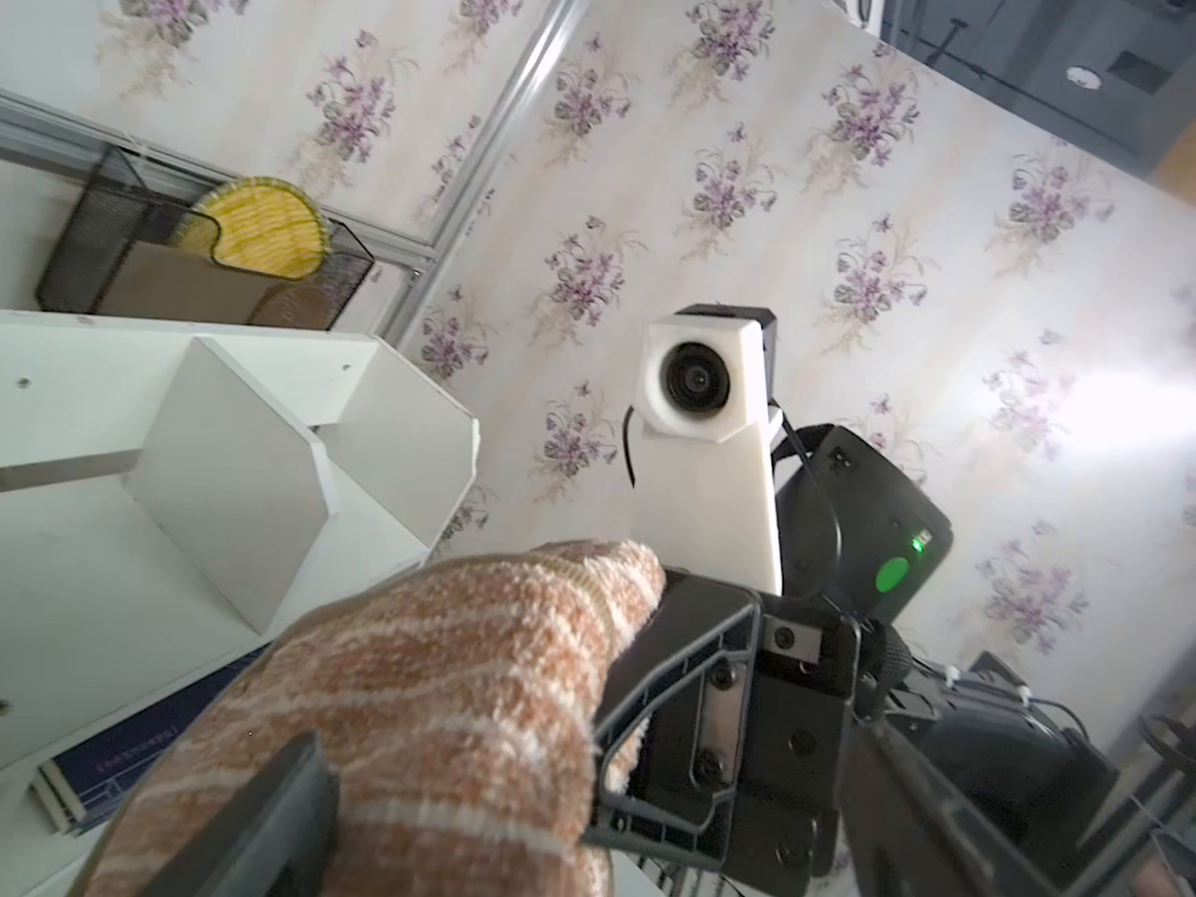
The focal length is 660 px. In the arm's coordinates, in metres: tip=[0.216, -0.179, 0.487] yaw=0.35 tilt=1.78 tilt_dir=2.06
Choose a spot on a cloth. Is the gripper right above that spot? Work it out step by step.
Cloth: at (443, 721)
Where the gripper would land: (559, 808)
Gap right in the picture ≈ -0.020 m
Gap up in the picture ≈ 0.005 m
Picture right, in the arm's axes = (cos(yaw), sin(yaw)) = (cos(0.35), sin(0.35)) = (0.939, 0.343)
Picture up, in the arm's axes = (-sin(yaw), cos(yaw)) = (-0.343, 0.939)
Move = gap right × picture right + gap up × picture up = -0.020 × (0.939, 0.343) + 0.005 × (-0.343, 0.939) = (-0.020, -0.002) m
Target = tip + move = (0.216, -0.179) + (-0.020, -0.002) = (0.196, -0.181) m
Length of the move = √((-0.020)² + (-0.002)²) = 0.02010 m
Lined up (within 0.02 m)? 0.02010 ≥ 0.02, so no
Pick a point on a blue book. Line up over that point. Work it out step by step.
Blue book: at (116, 760)
Where the gripper would land: (559, 808)
Gap right in the picture ≈ -0.110 m
Gap up in the picture ≈ 0.230 m
Picture right, in the arm's axes = (cos(yaw), sin(yaw)) = (cos(0.35), sin(0.35)) = (0.939, 0.343)
Picture up, in the arm's axes = (-sin(yaw), cos(yaw)) = (-0.343, 0.939)
Move = gap right × picture right + gap up × picture up = -0.110 × (0.939, 0.343) + 0.230 × (-0.343, 0.939) = (-0.182, 0.178) m
Target = tip + move = (0.216, -0.179) + (-0.182, 0.178) = (0.034, -0.001) m
Length of the move = √((-0.182)² + 0.178²) = 0.255 m
Lined up already (within 0.02 m)? 0.255 ≥ 0.02, so no
